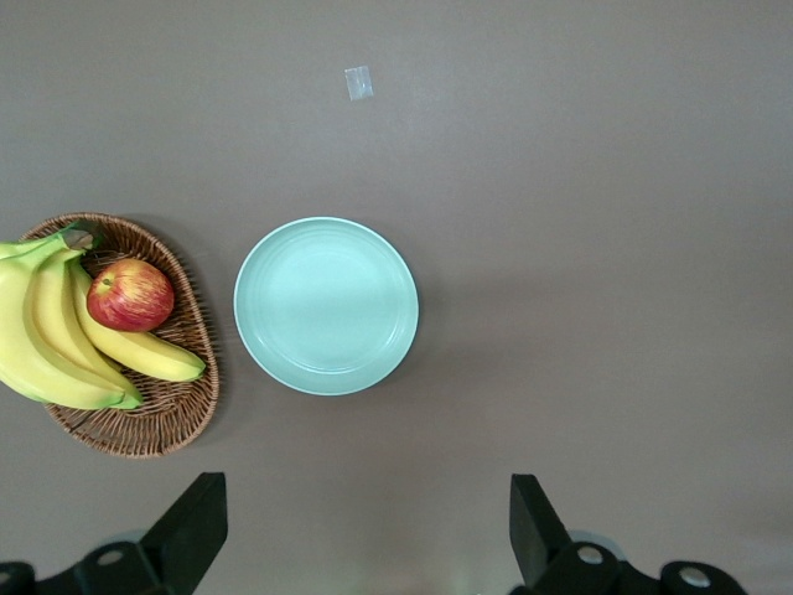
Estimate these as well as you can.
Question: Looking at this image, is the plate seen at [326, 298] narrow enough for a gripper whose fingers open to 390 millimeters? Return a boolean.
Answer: True

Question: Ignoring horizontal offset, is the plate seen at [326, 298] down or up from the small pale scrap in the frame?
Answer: down

